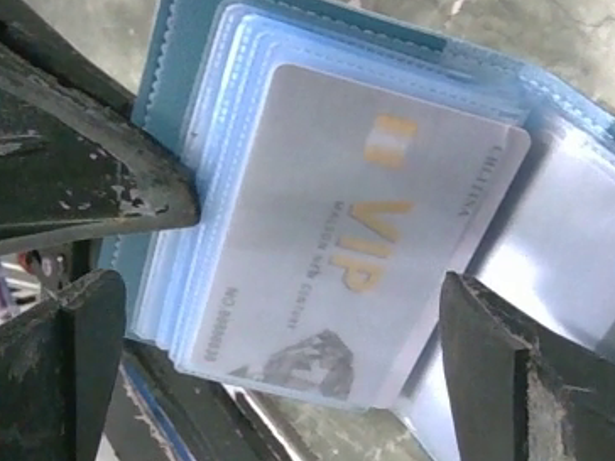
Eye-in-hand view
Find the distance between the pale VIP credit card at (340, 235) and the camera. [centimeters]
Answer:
15.9
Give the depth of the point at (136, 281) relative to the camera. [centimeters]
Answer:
18.2
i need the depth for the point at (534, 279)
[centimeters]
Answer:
15.5
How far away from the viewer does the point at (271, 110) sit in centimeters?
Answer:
14.1
